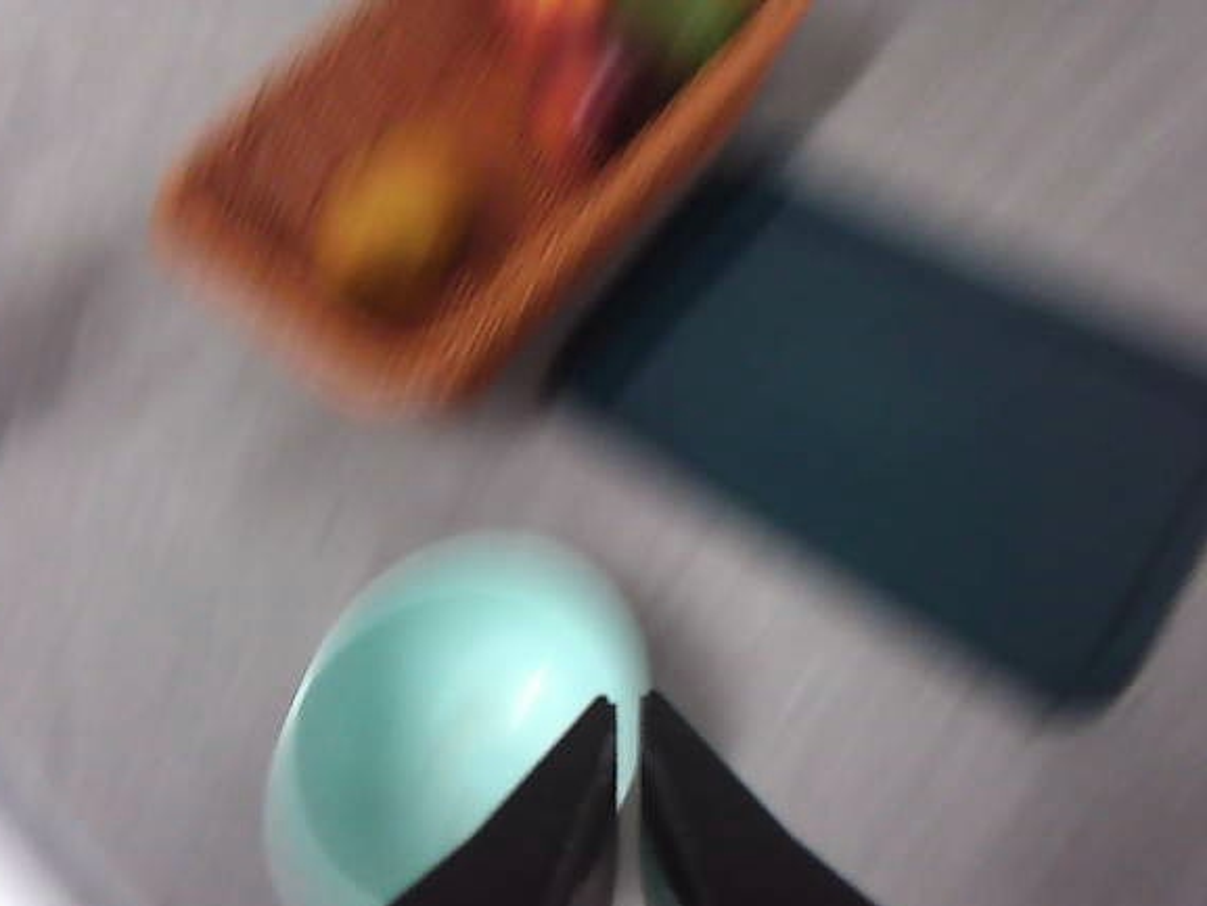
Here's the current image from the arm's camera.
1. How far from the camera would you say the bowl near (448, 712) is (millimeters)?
That's 366 millimeters.
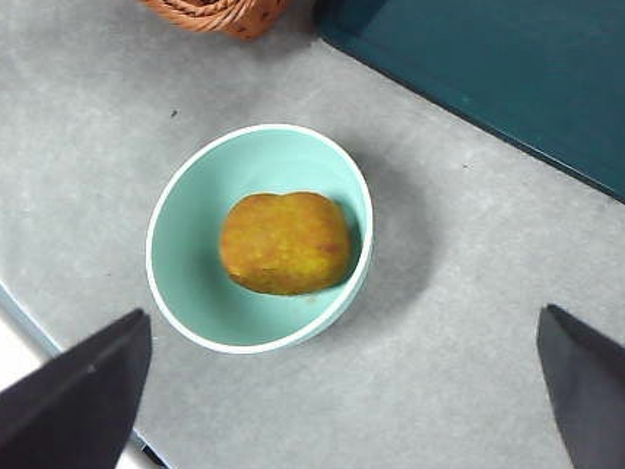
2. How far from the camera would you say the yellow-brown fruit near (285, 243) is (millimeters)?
That's 334 millimeters.
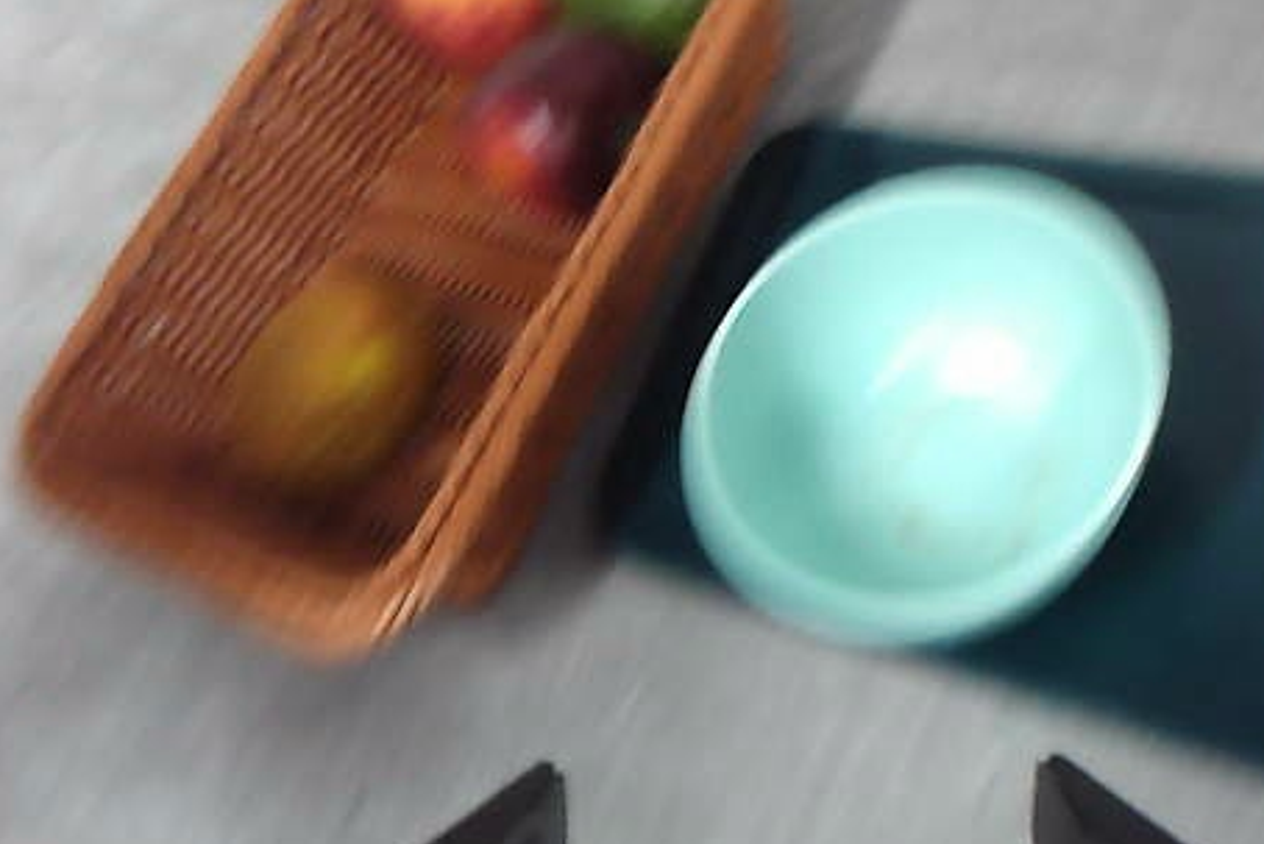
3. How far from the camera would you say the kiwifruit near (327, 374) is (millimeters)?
That's 401 millimeters.
